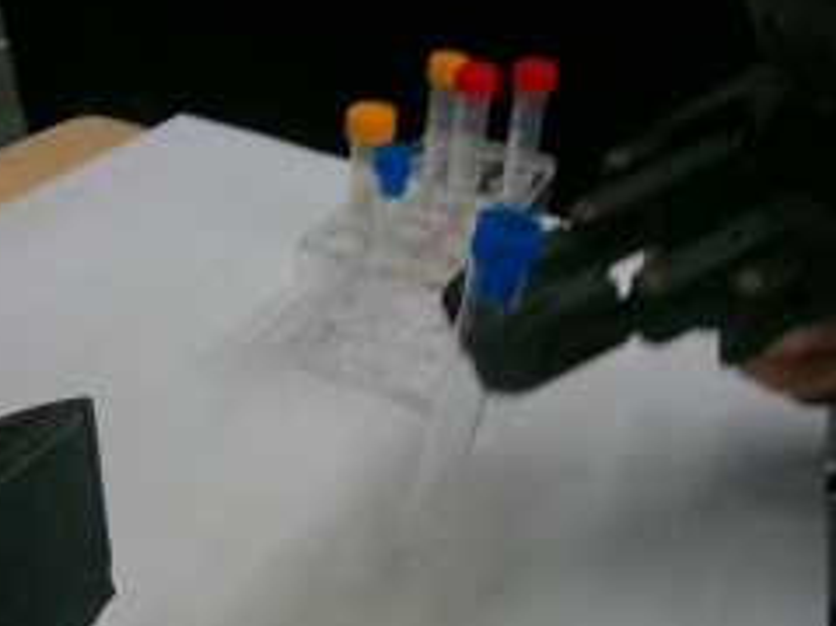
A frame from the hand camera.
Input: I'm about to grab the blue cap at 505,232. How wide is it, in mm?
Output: 16 mm
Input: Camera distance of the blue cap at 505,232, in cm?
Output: 18.4 cm
